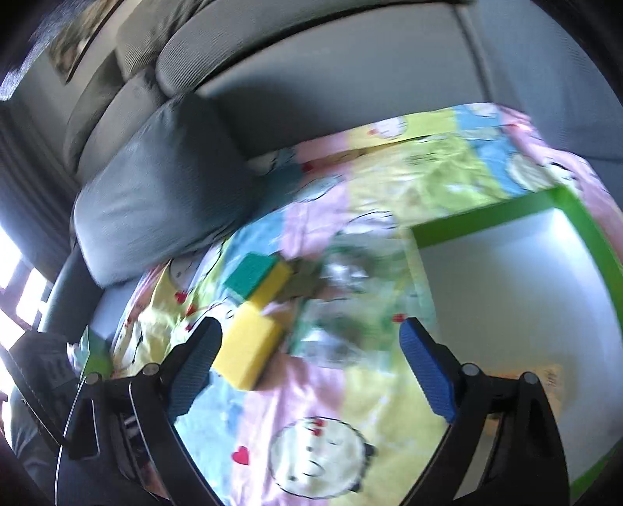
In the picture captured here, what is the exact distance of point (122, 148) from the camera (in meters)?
0.430

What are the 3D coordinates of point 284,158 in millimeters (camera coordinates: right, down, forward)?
(-66, -223, 519)

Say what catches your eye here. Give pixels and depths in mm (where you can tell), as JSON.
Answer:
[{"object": "grey cushion", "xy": [154, 194], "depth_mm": 399}, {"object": "crumpled clear plastic wrapper", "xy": [347, 304]}]

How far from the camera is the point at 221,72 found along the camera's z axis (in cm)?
42.0

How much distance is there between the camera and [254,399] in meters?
0.232

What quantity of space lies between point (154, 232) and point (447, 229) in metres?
0.521

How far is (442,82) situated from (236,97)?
0.468 metres

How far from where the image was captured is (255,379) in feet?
0.778

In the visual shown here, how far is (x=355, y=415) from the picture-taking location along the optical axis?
0.180 meters

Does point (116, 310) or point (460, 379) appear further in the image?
point (116, 310)

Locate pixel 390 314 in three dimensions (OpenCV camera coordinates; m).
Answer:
(0.066, 0.051, 0.195)

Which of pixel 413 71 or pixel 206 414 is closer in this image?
pixel 206 414

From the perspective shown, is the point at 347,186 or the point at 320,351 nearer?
the point at 320,351

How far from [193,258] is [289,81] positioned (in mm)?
461

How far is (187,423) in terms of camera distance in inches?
9.31

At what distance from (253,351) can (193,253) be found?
377mm

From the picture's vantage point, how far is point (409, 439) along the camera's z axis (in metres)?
0.145

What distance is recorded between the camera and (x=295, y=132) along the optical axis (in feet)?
1.632
